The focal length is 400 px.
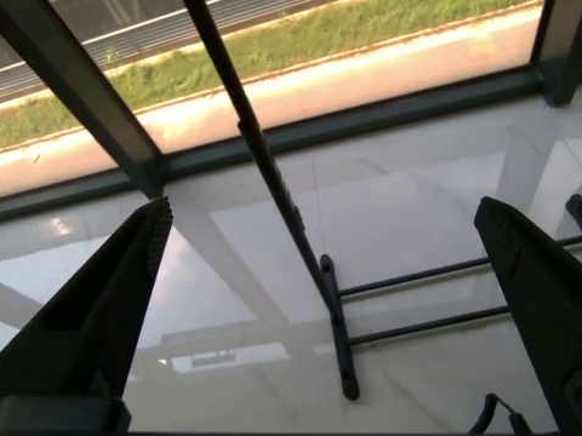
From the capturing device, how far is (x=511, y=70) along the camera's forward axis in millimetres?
1178

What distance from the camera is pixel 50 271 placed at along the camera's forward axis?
1.166 metres

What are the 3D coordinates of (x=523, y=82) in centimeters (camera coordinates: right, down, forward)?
(66.8, -38.9, 113.8)

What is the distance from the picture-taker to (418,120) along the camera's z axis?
3.952 feet

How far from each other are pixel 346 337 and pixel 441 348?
0.207m

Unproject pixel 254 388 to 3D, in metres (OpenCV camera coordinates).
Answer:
(-0.082, 0.381, 0.884)

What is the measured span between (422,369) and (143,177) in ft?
2.977

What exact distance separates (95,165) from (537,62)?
54.93 inches

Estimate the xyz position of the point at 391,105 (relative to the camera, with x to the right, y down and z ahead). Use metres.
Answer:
(0.309, -0.346, 1.225)

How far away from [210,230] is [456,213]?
0.670m

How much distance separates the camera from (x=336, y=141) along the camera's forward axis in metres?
1.235

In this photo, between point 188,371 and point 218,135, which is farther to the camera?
point 218,135

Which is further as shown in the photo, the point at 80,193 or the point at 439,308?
the point at 80,193

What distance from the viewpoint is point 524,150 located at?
3.495 feet

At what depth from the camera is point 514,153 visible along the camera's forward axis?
106.8 cm

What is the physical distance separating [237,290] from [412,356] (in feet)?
1.478

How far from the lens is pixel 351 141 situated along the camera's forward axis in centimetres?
121.9

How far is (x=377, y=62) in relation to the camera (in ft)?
3.987

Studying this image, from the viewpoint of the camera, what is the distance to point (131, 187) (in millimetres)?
1296

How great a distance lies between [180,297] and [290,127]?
0.622 m
